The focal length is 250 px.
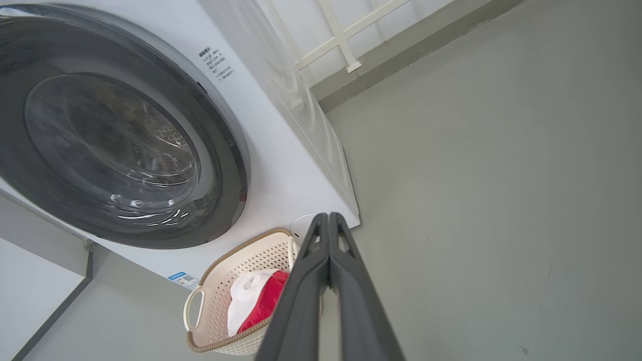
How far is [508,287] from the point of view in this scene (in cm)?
42.1

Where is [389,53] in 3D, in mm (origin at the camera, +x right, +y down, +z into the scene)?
(333, -717, 1182)

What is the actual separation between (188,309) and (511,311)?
0.67m

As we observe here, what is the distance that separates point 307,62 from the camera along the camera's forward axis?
1.25 m

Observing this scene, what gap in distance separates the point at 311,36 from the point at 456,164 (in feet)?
3.45

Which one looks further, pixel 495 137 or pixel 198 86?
pixel 495 137

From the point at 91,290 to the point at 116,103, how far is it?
5.435 feet

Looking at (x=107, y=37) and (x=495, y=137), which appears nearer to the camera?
(x=107, y=37)

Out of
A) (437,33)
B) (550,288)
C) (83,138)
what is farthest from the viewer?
(437,33)

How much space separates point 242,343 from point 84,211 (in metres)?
0.47

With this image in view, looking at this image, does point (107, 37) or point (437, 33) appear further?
point (437, 33)

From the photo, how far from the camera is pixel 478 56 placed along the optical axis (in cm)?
91.2

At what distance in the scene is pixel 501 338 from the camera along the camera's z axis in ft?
1.25

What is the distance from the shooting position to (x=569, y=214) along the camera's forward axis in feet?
1.45

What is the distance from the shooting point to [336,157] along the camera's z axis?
75.0 centimetres

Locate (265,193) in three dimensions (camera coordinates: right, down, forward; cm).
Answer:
(-12.6, -1.7, 55.6)

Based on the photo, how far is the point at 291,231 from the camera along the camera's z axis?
64.5 centimetres

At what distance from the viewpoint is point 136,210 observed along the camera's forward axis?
0.58 metres

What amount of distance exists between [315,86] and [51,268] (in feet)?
6.35

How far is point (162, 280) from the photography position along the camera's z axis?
106.6cm

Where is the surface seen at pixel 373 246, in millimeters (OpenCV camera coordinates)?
(132, 114, 620)

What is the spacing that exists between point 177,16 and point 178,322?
877 millimetres

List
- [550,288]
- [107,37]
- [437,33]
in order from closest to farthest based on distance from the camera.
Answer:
[107,37], [550,288], [437,33]
